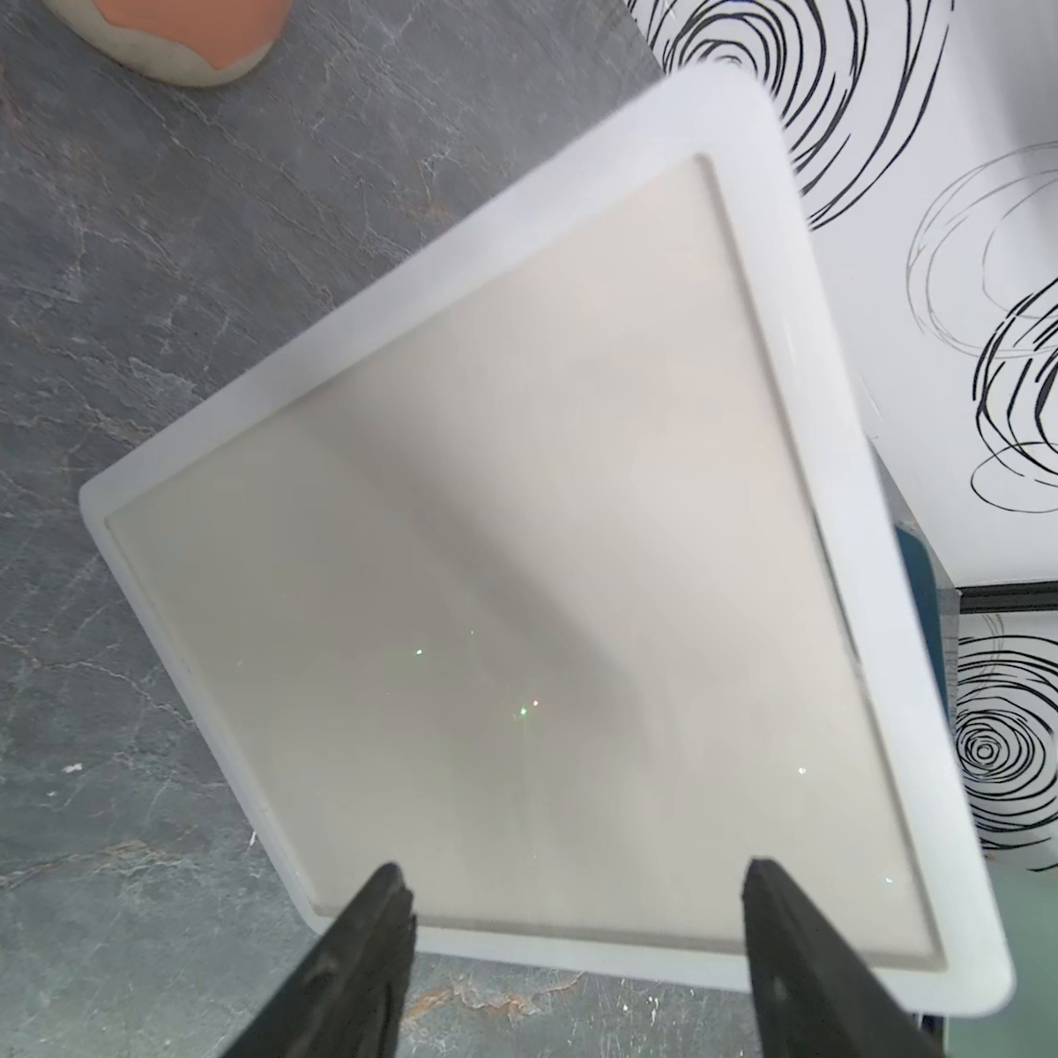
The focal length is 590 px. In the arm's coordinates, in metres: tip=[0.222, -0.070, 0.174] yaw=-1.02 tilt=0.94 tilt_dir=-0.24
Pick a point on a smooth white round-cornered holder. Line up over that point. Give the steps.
Smooth white round-cornered holder: at (513, 550)
Spot straight below the gripper: (292, 750)
Offset right in the image: about 0.010 m
Offset up in the image: about 0.051 m
Image right, in the arm's axes = (cos(yaw), sin(yaw)) = (cos(-1.02), sin(-1.02)) = (0.523, -0.852)
Image up, in the arm's axes = (-sin(yaw), cos(yaw)) = (0.852, 0.523)
Move = offset right * image right + offset up * image up = 0.010 * (0.523, -0.852) + 0.051 * (0.852, 0.523) = (0.049, 0.018) m
Goal = tip + move = (0.222, -0.070) + (0.049, 0.018) = (0.271, -0.052) m
Length of the move = sqrt(0.049^2 + 0.018^2) = 0.052 m
Lined up before moving (within 0.02 m)? 0.052 >= 0.02, so no
